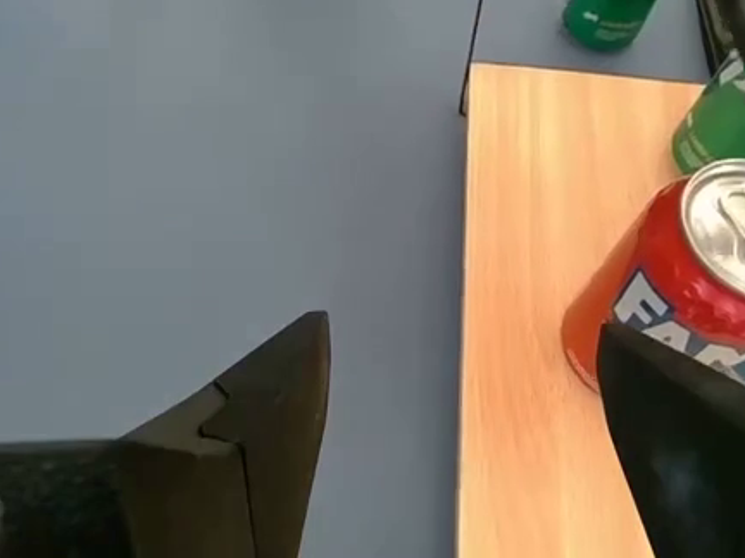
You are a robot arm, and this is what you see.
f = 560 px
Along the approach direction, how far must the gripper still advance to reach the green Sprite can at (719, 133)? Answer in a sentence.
For the fingertips to be even with the green Sprite can at (719, 133), the arm must advance 0.20 metres.
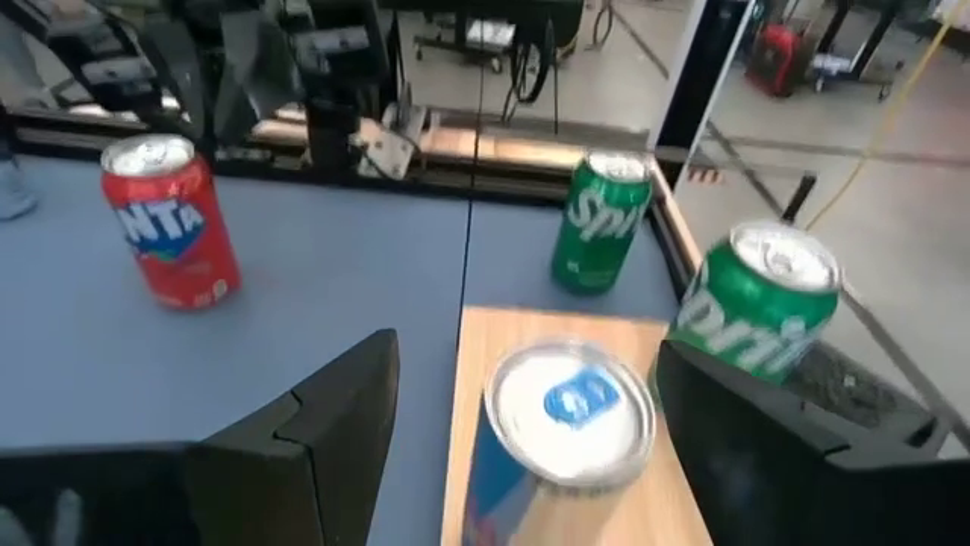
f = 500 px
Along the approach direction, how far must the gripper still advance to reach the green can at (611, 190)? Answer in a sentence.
For the fingertips to be even with the green can at (611, 190), the arm must advance 0.28 metres.
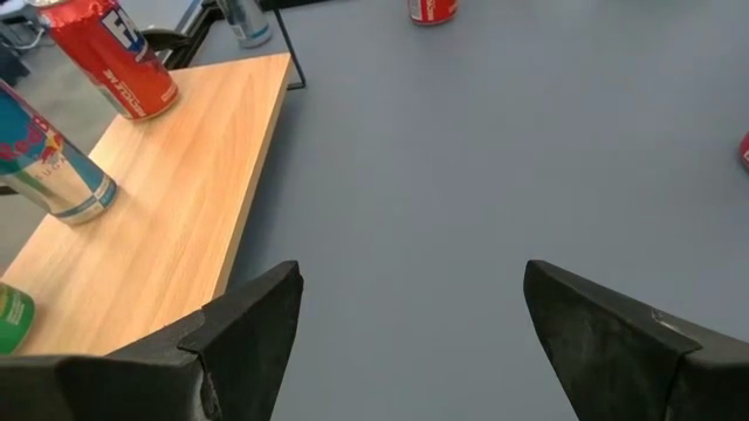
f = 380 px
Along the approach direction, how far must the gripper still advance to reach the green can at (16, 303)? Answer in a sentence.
For the fingertips to be even with the green can at (16, 303), the arm must advance 0.12 metres.
